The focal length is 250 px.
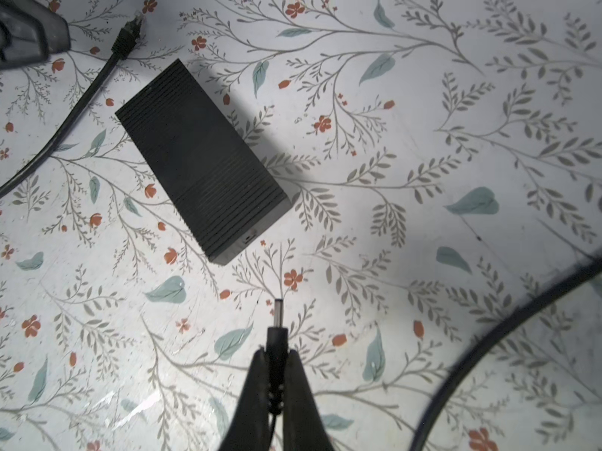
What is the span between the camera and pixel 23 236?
0.660 feet

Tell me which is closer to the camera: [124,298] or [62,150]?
[124,298]

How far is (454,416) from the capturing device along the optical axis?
16.3 centimetres

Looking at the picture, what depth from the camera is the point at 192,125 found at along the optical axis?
178 mm

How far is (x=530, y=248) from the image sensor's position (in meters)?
0.18

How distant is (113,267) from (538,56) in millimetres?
352

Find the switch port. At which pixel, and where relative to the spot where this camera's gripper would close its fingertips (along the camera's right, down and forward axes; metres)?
[249,235], offset (-0.026, -0.042, 0.076)

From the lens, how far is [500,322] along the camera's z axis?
170 millimetres

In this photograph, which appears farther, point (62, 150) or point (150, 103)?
point (62, 150)

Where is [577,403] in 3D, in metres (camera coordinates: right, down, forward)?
(0.154, 0.093, 0.161)

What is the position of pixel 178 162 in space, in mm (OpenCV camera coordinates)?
(-89, -43, 174)

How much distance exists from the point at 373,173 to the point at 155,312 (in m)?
0.19

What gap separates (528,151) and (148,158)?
0.873 ft

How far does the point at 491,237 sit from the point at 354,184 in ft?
0.30

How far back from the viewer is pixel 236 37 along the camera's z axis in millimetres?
219

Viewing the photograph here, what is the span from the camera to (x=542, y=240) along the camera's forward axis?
0.578 ft

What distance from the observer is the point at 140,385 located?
0.18 m

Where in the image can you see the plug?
(277, 318)

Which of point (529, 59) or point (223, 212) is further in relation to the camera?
point (529, 59)
